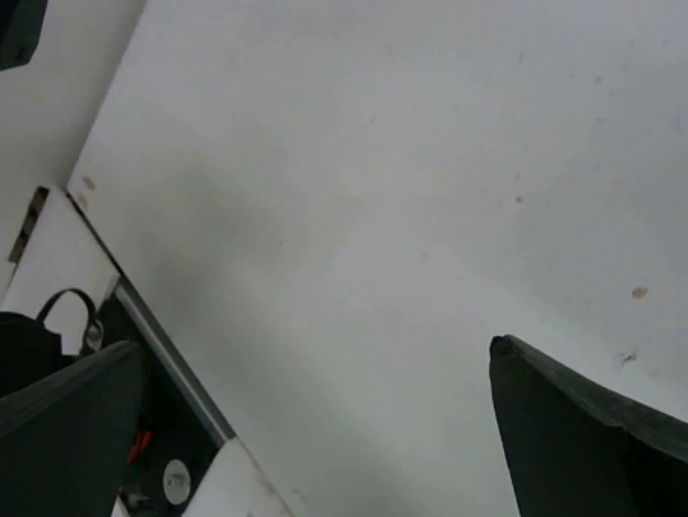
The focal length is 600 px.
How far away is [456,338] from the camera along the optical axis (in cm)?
29.0

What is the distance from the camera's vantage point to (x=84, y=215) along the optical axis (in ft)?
1.909

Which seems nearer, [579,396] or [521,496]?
[579,396]

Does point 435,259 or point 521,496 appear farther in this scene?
point 435,259

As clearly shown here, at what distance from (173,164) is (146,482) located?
0.808ft

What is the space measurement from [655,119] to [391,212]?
0.443ft

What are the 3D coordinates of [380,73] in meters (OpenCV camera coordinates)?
(0.021, -0.108, 0.356)

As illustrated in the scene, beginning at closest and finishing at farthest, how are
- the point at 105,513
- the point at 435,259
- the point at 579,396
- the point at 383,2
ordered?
the point at 579,396
the point at 105,513
the point at 435,259
the point at 383,2

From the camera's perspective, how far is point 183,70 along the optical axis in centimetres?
50.8

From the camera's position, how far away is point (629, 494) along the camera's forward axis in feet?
0.255

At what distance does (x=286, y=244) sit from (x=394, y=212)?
84mm

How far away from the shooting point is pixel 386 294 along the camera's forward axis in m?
0.323

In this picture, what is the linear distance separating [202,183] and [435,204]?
213mm

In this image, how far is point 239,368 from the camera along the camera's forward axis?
390mm

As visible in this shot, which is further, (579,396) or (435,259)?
(435,259)

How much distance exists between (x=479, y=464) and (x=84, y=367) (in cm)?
20.2

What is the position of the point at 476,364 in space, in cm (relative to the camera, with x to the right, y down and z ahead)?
(6.2, 5.0, 28.1)

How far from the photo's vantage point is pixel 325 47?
15.44 inches

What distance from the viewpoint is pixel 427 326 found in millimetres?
302

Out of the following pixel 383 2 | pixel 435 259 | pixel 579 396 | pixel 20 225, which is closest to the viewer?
pixel 579 396

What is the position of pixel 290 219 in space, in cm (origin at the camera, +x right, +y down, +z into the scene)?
(-3.4, -2.4, 38.3)

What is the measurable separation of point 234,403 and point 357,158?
0.175 metres

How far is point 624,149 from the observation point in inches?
10.02
